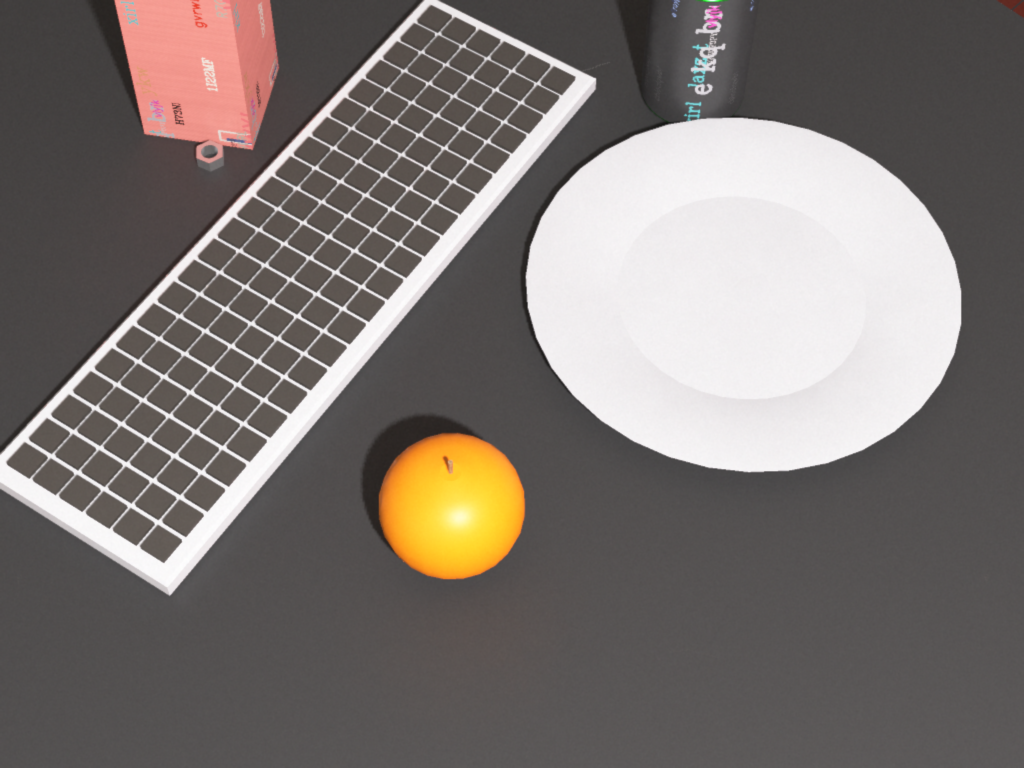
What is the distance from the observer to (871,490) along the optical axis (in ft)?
3.68

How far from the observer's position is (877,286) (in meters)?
1.19

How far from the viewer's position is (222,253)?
46.75 inches

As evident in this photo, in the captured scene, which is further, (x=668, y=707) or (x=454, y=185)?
(x=454, y=185)

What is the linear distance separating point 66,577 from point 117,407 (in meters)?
0.10

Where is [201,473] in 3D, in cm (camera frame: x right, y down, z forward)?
(-17.2, 5.0, 110.9)

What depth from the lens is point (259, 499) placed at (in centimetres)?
111.6

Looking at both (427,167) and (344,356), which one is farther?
(427,167)

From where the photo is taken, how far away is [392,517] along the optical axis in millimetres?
1050

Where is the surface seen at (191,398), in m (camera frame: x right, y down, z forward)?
(-0.182, 0.008, 1.132)

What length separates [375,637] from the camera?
107.1cm

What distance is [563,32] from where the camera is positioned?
130.9 cm

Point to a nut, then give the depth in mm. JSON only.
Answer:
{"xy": [207, 150], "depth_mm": 1247}

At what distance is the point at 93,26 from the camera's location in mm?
1308

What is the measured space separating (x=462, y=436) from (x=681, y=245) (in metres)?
0.22

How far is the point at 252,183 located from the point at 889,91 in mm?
411

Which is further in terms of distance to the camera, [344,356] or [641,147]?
[641,147]

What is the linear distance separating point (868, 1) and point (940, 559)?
0.42 m
